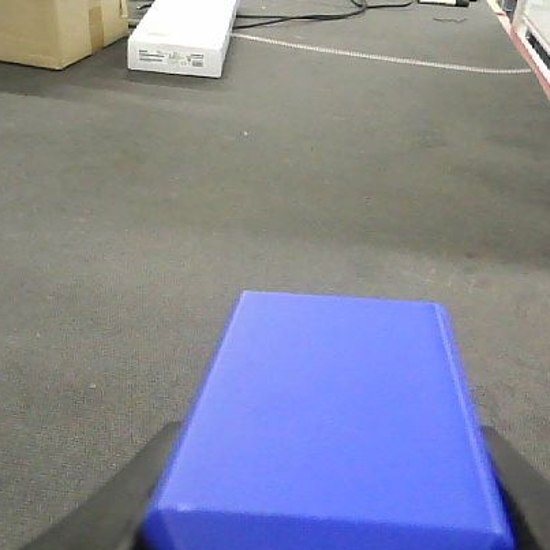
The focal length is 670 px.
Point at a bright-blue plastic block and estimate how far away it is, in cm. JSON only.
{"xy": [325, 517], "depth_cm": 8.3}
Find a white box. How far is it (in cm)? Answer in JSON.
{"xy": [183, 34], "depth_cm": 106.8}
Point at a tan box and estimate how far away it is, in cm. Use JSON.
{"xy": [37, 33], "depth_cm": 97.3}
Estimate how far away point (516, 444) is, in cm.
46.4
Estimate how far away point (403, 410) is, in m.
0.105
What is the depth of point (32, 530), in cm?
36.8
